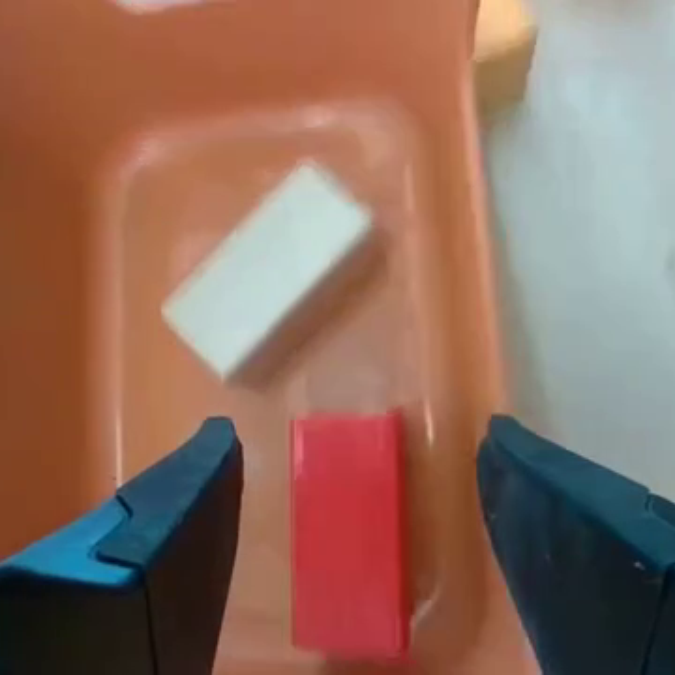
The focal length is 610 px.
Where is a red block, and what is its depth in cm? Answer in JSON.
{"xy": [347, 462], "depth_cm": 16.1}
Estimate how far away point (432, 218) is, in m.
0.194
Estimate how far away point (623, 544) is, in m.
0.064
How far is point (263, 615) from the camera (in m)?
0.187
